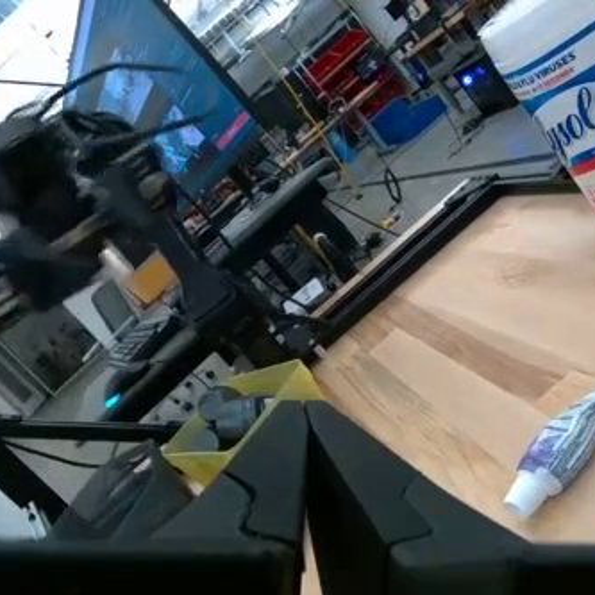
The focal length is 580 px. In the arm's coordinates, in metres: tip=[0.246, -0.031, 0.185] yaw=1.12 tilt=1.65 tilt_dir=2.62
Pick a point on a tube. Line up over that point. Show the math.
Tube: pixel (560, 452)
Spot straight below the gripper: below the image
Error right in the image ≈ 0.056 m
Error up in the image ≈ 0.192 m
Image right, in the arm's axes = (cos(yaw), sin(yaw)) = (cos(1.12), sin(1.12)) = (0.436, 0.900)
Image up, in the arm's axes = (-sin(yaw), cos(yaw)) = (-0.900, 0.436)
Move = error right · image right + error up · image up = 0.056 · (0.436, 0.900) + 0.192 · (-0.900, 0.436) = (-0.148, 0.134) m
Target = tip + move = (0.246, -0.031) + (-0.148, 0.134) = (0.098, 0.103) m
Length of the move = √((-0.148)² + 0.134²) = 0.200 m
Lined up already (within 0.02 m)? 0.200 ≥ 0.02, so no
